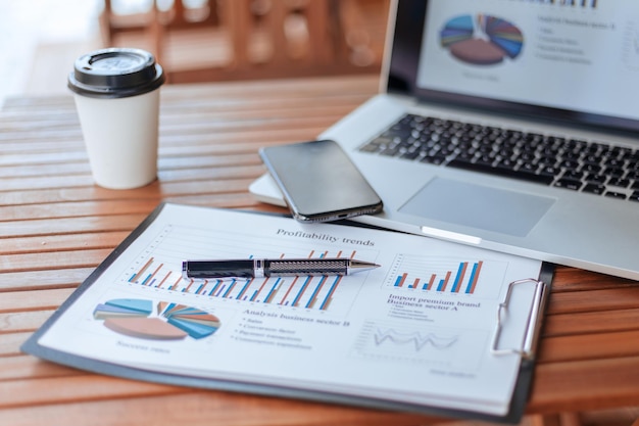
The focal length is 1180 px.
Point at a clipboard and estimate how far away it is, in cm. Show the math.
Position in the image: (311, 392)
Edge pixels: (34, 335), (532, 364)
Span in pixels = √((532 − 34)² + (364 − 335)²) = 499 px
Real span ≈ 30.9 cm
Distance = focal length × real span / span in pixels = 1180 × 30.9 / 499 = 73.1 cm
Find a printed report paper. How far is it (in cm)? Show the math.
Position in the image: (307, 315)
Edge pixels: (79, 298), (524, 327)
Span in pixels = √((524 − 79)² + (327 − 298)²) = 446 px
Real span ≈ 29.1 cm
Distance = focal length × real span / span in pixels = 1180 × 29.1 / 446 = 77.0 cm
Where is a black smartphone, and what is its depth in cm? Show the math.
Position in the image: (320, 181)
Edge pixels: (259, 150), (380, 210)
Span in pixels = √((380 − 259)² + (210 − 150)²) = 135 px
Real span ≈ 10.4 cm
Distance = focal length × real span / span in pixels = 1180 × 10.4 / 135 = 90.9 cm
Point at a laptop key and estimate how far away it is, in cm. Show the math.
Position in the image: (501, 172)
Edge pixels: (448, 162), (552, 180)
Span in pixels = √((552 − 448)² + (180 − 162)²) = 106 px
Real span ≈ 8.4 cm
Distance = focal length × real span / span in pixels = 1180 × 8.4 / 106 = 93.5 cm
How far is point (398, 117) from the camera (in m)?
1.060
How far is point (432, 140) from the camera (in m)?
1.008
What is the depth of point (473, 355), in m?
0.739
